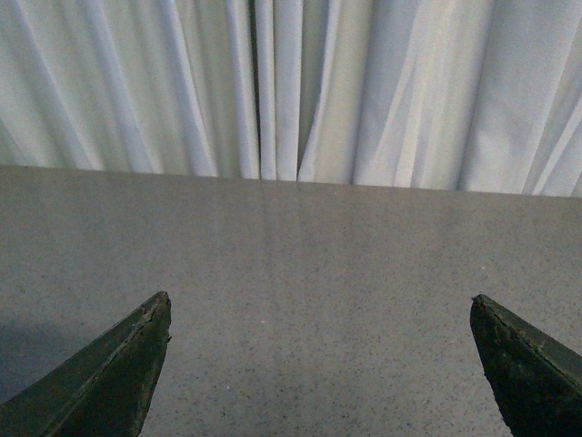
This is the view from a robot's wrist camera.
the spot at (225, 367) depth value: 32.9 cm
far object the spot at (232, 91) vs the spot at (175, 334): the spot at (232, 91)
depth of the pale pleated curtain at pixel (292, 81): 55.1 cm
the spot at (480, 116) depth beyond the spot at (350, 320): 16.1 cm
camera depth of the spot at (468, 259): 45.7 cm
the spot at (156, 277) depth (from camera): 44.7 cm
